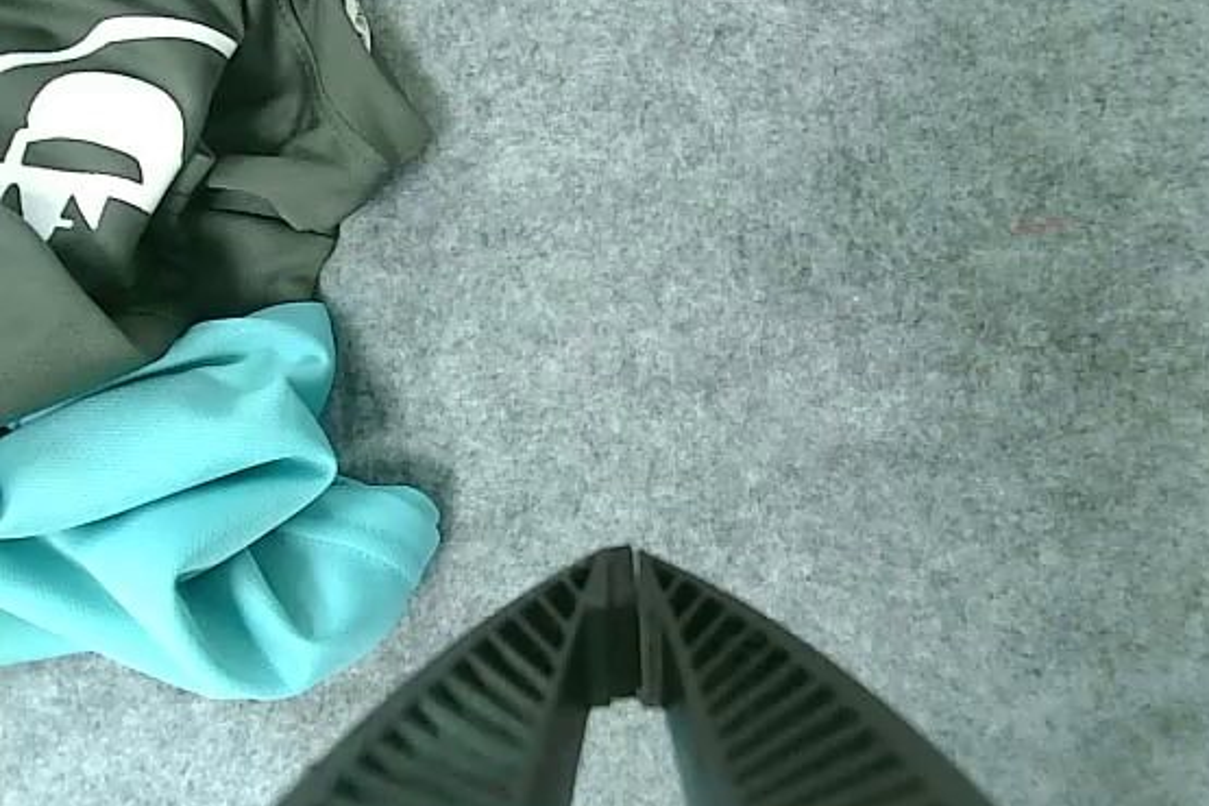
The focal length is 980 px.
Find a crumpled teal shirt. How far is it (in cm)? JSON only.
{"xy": [199, 519], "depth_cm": 23.9}
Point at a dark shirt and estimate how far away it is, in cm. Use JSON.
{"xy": [155, 123], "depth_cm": 24.4}
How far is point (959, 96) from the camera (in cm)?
26.8
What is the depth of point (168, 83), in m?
0.247
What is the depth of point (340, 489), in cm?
26.3
